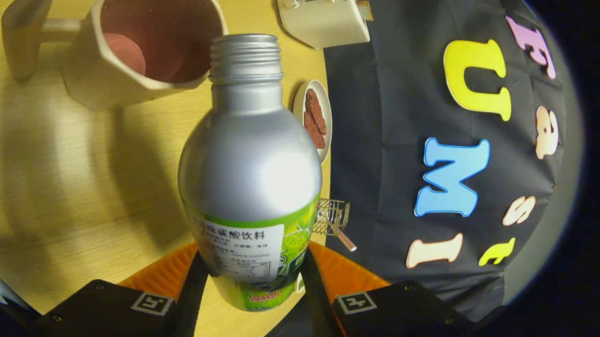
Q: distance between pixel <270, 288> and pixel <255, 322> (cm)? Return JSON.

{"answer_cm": 45.5}

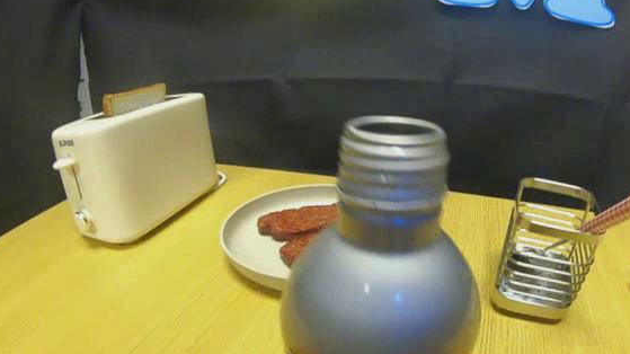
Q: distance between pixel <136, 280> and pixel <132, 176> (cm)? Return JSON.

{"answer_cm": 14.3}

